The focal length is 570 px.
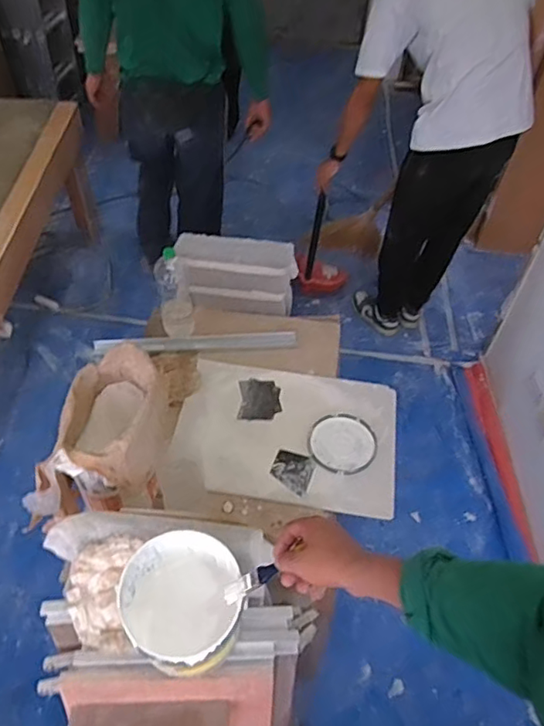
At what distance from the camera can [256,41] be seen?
1.882 metres

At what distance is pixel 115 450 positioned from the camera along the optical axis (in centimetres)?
107.7

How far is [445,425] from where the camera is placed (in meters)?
2.185

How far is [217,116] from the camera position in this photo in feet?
6.587

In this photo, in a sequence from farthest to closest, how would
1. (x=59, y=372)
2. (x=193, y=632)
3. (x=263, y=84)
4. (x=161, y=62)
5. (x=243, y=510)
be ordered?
(x=59, y=372), (x=263, y=84), (x=161, y=62), (x=243, y=510), (x=193, y=632)

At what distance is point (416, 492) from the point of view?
2.008 meters

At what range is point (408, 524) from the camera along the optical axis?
1.899 meters

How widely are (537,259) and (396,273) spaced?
0.539 metres

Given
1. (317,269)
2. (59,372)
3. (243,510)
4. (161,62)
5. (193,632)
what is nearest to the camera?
(193,632)

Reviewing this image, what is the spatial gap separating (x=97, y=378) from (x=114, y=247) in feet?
5.481

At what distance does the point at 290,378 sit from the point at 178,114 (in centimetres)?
105.9

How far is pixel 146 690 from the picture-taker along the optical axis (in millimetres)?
912

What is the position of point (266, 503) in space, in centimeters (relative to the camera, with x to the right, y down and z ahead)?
(-1.2, 33.6, 134.7)

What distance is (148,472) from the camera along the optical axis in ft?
3.905

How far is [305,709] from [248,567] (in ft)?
2.720

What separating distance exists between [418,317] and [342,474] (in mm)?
1346

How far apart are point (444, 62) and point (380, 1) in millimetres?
293

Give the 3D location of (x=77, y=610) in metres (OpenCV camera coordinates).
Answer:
(-0.332, 0.424, 0.954)

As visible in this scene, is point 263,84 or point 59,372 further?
point 59,372

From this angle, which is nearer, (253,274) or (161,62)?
(253,274)

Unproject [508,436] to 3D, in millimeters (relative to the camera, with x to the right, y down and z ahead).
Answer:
(867, 271, 2084)

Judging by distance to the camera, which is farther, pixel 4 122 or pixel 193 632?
pixel 4 122

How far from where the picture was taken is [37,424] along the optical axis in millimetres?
2139
